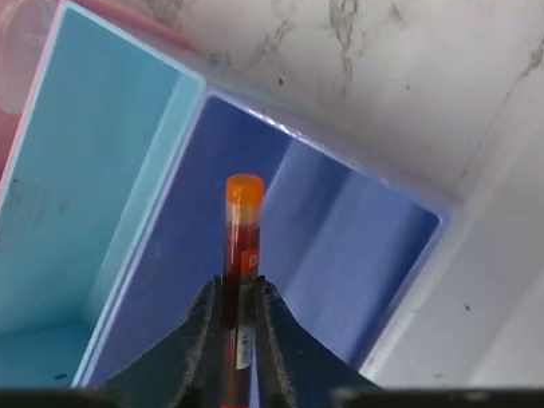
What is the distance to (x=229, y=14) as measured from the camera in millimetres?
239

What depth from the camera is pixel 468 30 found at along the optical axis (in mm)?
187

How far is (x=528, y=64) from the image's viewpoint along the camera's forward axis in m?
0.178

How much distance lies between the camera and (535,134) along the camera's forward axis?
0.176 meters

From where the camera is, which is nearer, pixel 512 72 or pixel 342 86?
pixel 512 72

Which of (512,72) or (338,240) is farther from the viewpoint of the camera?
(338,240)

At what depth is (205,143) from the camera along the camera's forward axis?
158 mm

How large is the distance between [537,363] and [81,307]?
21.8cm

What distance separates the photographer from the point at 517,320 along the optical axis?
177mm

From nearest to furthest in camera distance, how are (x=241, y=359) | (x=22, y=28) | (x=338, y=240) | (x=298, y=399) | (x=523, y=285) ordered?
(x=298, y=399), (x=241, y=359), (x=523, y=285), (x=338, y=240), (x=22, y=28)

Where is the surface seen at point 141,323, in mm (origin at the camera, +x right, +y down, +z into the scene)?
(-45, 41, 177)

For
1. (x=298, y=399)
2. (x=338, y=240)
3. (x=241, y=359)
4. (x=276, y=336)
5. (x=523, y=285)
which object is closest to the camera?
(x=298, y=399)

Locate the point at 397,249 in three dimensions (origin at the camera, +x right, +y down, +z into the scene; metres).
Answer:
(0.047, 0.017, 0.198)

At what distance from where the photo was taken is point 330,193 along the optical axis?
0.693 ft

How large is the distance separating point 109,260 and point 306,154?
4.95 inches

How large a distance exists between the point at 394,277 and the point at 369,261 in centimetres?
1.2

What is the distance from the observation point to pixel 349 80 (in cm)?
21.0

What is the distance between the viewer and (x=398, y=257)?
197mm

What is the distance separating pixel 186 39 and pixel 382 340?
16.1cm

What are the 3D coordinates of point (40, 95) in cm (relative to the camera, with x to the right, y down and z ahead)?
(-8.7, -4.1, 19.5)

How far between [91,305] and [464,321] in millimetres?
192

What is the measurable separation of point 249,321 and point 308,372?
0.181 ft
